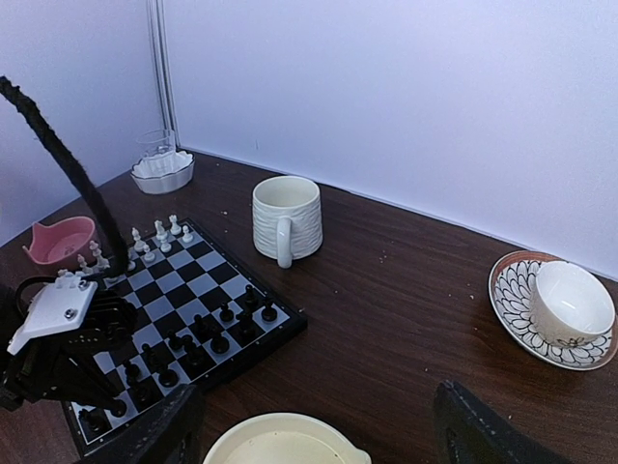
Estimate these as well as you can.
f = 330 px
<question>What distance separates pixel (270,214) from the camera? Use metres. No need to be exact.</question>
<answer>It's 0.41 metres away.</answer>
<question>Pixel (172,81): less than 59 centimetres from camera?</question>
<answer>Nope</answer>
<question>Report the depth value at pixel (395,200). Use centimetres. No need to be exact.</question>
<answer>Pixel (395,200) sits about 61 centimetres away.</answer>
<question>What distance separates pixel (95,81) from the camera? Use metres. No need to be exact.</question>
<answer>Estimated at 0.60 metres.</answer>
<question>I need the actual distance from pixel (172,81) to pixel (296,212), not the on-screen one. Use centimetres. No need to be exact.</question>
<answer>Just about 62 centimetres.</answer>
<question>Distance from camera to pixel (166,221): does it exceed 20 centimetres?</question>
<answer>Yep</answer>
